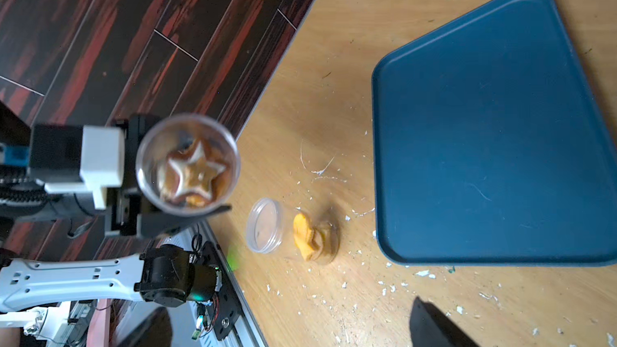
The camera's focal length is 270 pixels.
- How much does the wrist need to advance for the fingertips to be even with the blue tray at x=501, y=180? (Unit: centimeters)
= 18.8
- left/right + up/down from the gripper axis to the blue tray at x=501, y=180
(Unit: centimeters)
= right: 22.2, down: 5.4
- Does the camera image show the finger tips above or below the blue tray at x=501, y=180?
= below
